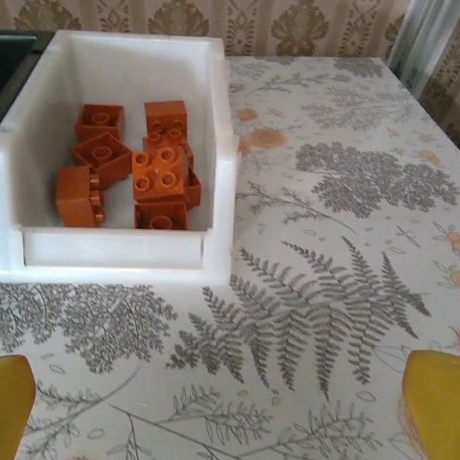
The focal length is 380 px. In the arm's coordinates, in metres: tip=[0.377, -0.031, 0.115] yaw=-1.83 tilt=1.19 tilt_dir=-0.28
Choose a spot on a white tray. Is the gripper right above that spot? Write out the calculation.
White tray: pixel (111, 251)
Where the gripper would land: below the image
Error right in the image ≈ -0.050 m
Error up in the image ≈ 0.086 m
Image right, in the arm's axes = (cos(yaw), sin(yaw)) = (cos(-1.83), sin(-1.83)) = (-0.256, -0.967)
Image up, in the arm's axes = (-sin(yaw), cos(yaw)) = (0.967, -0.256)
Move = error right * image right + error up * image up = -0.050 * (-0.256, -0.967) + 0.086 * (0.967, -0.256) = (0.096, 0.026) m
Goal = tip + move = (0.377, -0.031) + (0.096, 0.026) = (0.473, -0.005) m
Length of the move = sqrt(0.096^2 + 0.026^2) = 0.099 m
Lined up (within 0.02 m)? 0.099 >= 0.02, so no
